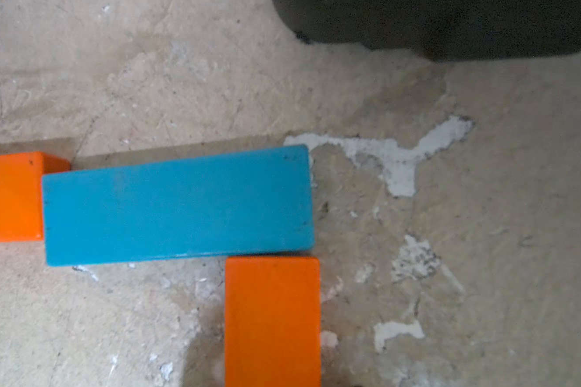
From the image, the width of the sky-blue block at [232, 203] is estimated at 28 millimetres.
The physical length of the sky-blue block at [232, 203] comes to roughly 89 millimetres.
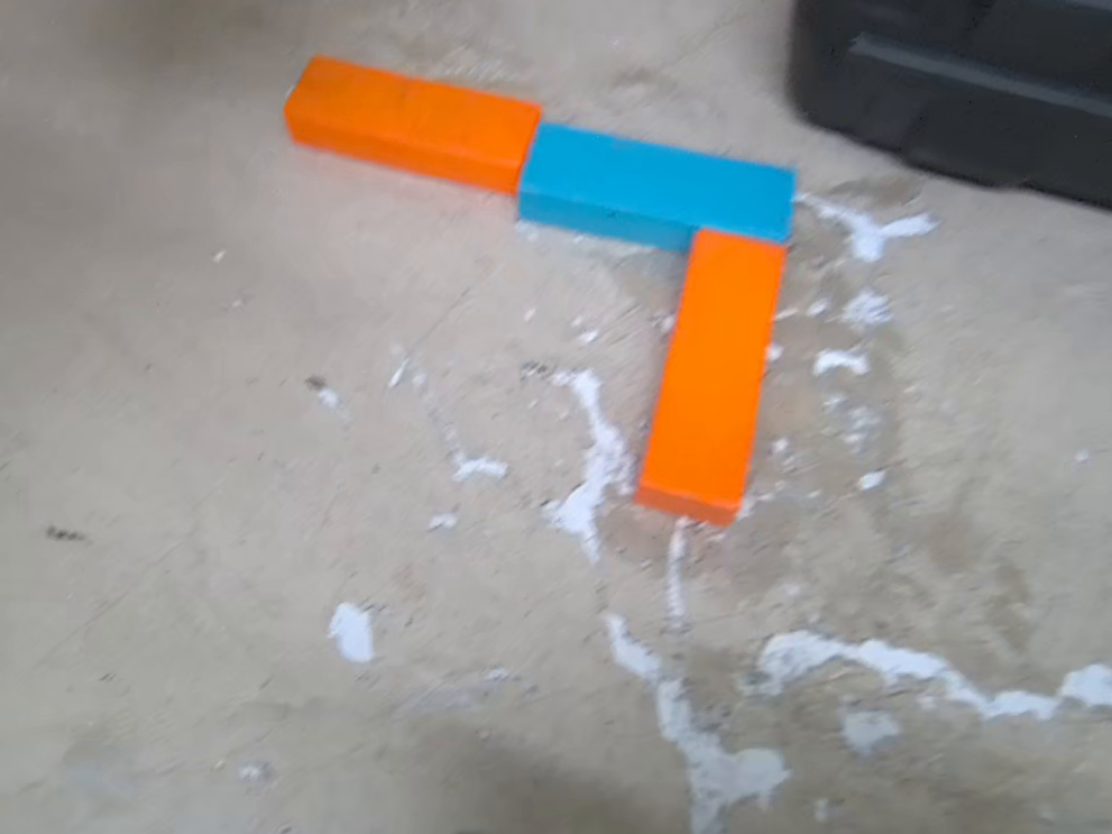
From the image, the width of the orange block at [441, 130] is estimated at 31 millimetres.
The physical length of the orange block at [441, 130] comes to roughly 90 millimetres.
